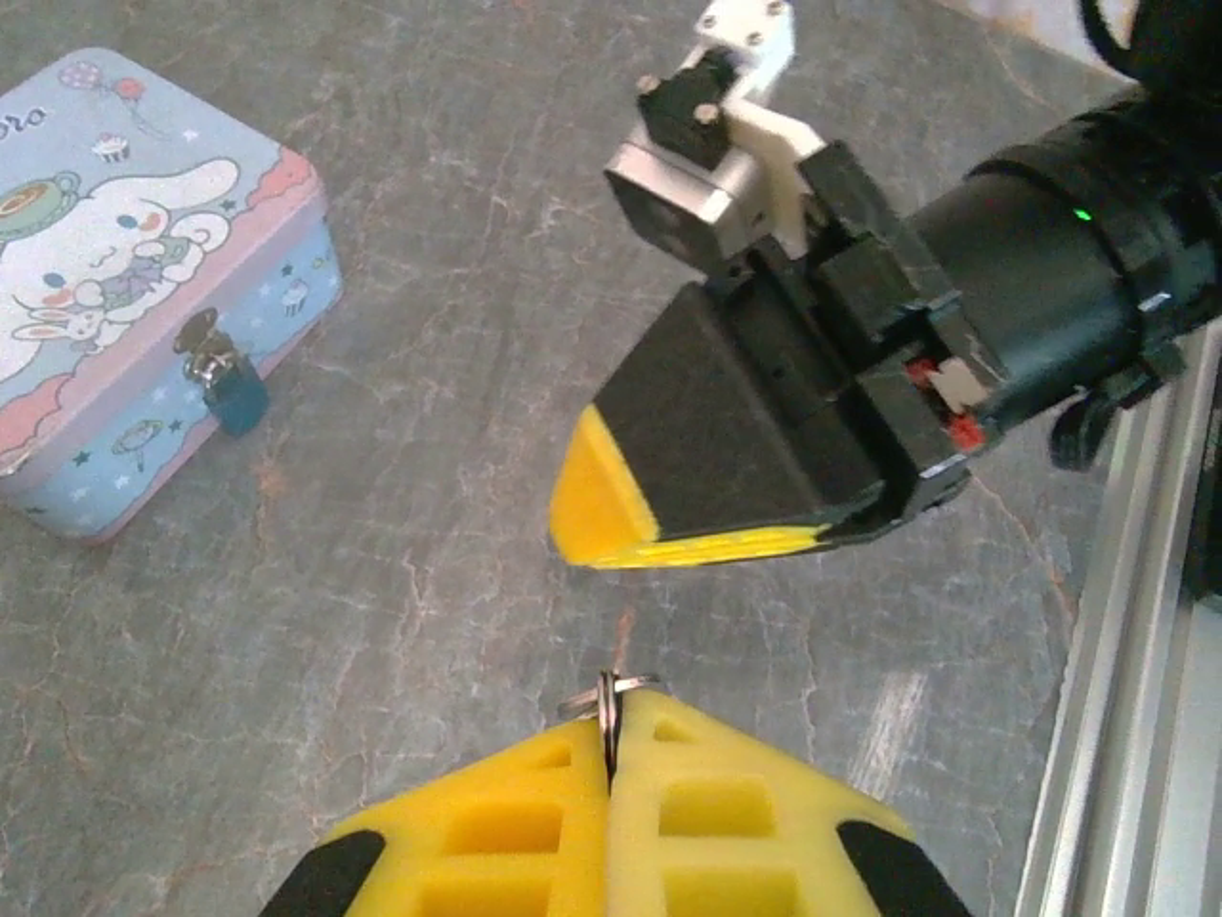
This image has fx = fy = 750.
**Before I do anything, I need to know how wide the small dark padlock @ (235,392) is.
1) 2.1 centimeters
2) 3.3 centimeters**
1

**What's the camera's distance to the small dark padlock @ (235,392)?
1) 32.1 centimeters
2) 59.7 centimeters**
1

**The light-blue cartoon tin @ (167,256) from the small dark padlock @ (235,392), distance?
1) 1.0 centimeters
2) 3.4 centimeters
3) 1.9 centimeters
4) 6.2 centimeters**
4

